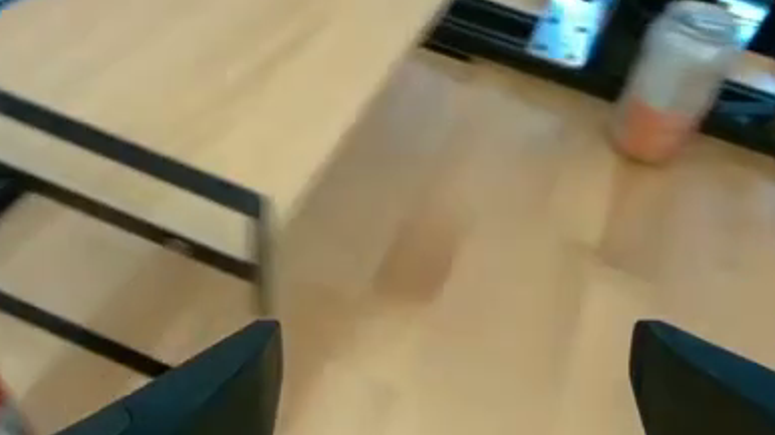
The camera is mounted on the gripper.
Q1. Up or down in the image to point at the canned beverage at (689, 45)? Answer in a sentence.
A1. Move the hand up.

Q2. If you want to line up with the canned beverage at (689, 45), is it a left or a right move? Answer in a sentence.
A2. It's right for the canned beverage at (689, 45).

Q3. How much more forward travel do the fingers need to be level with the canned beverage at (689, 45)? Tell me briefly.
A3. Approx. 39.9 centimeters.

